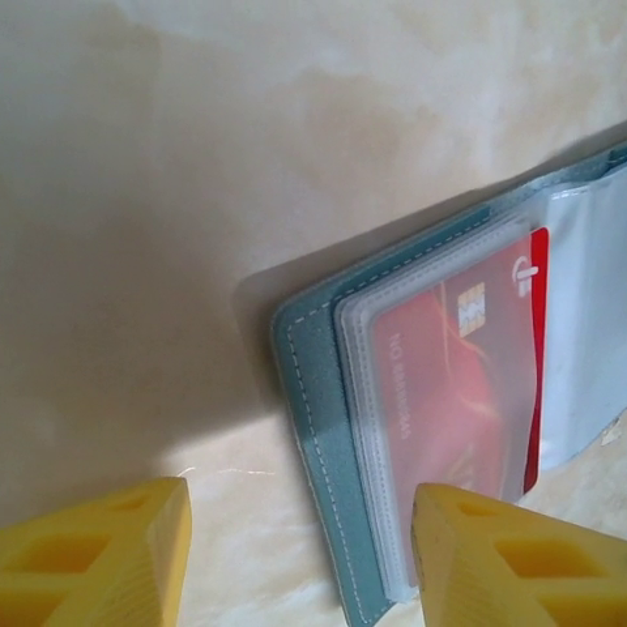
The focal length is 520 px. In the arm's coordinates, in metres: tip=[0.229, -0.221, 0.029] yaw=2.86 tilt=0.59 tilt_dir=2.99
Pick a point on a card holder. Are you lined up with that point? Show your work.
Card holder: pixel (305, 338)
Going straight down, the gripper lands at: (256, 455)
Gap right in the image: about 0.007 m
Gap up in the image: about 0.028 m
Image right, in the arm's axes = (cos(yaw), sin(yaw)) = (cos(2.86), sin(2.86)) = (-0.961, 0.278)
Image up, in the arm's axes = (-sin(yaw), cos(yaw)) = (-0.278, -0.961)
Move = gap right * image right + gap up * image up = 0.007 * (-0.961, 0.278) + 0.028 * (-0.278, -0.961) = (-0.015, -0.025) m
Target = tip + move = (0.229, -0.221) + (-0.015, -0.025) = (0.214, -0.246) m
Length of the move = sqrt((-0.015)^2 + (-0.025)^2) = 0.029 m
Lined up (within 0.02 m)? 0.029 >= 0.02, so no
